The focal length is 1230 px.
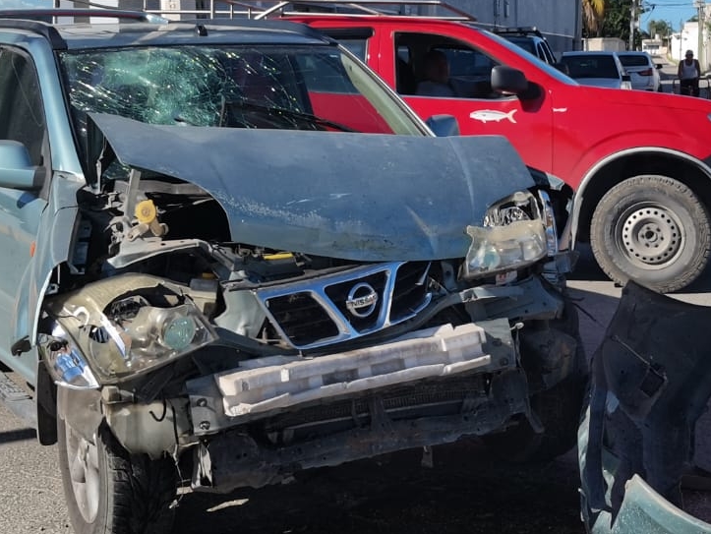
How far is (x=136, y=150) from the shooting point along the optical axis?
4198mm

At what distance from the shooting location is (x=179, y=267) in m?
4.12

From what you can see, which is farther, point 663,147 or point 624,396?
point 663,147

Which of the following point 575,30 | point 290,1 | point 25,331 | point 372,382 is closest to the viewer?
point 372,382

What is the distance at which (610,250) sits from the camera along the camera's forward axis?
8653mm

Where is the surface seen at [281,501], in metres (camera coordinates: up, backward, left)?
(-0.89, -4.85, 0.28)

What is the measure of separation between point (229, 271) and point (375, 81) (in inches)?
84.6

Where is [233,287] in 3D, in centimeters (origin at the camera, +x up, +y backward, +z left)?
(-6, -392, 38)

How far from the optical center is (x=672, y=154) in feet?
27.4

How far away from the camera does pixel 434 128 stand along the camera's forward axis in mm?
5629

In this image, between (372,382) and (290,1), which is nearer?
(372,382)

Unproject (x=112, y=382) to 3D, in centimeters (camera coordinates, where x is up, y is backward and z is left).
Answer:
(-34, -375, 72)

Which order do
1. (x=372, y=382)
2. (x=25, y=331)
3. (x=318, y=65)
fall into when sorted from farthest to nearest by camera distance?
1. (x=318, y=65)
2. (x=25, y=331)
3. (x=372, y=382)

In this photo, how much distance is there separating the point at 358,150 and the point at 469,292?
769mm

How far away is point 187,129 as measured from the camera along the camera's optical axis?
4.60 m

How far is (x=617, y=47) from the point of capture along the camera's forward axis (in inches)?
2467

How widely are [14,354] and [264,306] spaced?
1410mm

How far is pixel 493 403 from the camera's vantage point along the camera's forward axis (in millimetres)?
4110

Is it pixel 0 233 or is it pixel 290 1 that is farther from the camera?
pixel 290 1

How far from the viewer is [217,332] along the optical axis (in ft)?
12.5

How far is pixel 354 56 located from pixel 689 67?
2506cm

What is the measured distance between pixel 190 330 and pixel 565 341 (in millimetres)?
1386

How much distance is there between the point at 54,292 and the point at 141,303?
1.61 ft
